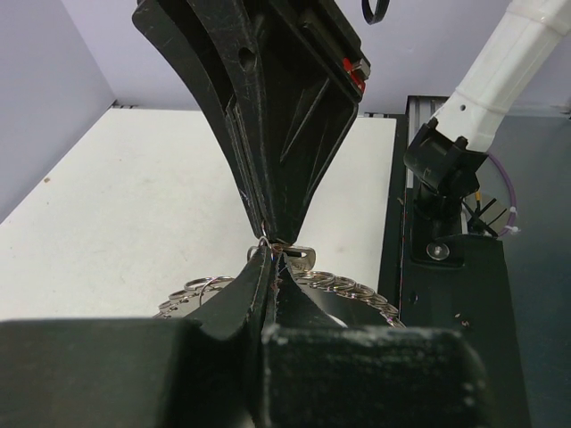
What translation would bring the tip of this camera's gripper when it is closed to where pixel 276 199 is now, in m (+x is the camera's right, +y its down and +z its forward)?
(0.002, -0.026, 0.009)

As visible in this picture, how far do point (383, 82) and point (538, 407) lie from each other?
0.595 metres

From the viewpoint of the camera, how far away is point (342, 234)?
0.541m

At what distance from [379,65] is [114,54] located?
61.4 centimetres

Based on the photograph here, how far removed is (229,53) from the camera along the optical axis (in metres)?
0.139

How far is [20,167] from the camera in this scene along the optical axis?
2.271 feet

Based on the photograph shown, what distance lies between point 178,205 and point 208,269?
15.8 cm

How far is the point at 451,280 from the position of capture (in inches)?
18.44

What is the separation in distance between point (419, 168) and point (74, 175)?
26.38 inches

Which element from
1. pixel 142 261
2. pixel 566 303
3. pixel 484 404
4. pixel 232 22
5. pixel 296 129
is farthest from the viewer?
pixel 142 261

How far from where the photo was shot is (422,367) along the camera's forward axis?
32 millimetres

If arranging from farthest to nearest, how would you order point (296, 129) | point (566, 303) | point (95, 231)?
point (95, 231)
point (566, 303)
point (296, 129)

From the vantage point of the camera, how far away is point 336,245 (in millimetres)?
530

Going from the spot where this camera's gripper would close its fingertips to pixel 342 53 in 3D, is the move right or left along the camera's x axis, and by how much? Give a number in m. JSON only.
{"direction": "right", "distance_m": 0.032}

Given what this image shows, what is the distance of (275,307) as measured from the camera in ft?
0.287

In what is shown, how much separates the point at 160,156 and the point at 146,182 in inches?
2.99

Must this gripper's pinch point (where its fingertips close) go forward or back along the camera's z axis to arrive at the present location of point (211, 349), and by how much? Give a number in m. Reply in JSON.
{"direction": "back", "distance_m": 0.107}

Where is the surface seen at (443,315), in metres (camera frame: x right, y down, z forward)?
(0.202, 0.123, 0.441)

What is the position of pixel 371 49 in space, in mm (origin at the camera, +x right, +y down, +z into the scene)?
(169, -325, 671)

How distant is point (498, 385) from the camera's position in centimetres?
38.3

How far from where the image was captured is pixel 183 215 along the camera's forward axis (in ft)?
2.005

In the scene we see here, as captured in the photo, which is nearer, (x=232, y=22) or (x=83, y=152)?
(x=232, y=22)

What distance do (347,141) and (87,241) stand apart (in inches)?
19.90

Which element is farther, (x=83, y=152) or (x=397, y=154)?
(x=83, y=152)

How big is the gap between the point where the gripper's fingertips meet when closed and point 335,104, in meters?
0.083

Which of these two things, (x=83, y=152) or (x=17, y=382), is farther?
(x=83, y=152)

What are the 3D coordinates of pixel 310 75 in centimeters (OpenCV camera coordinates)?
(1.2, -6.6, 16.2)
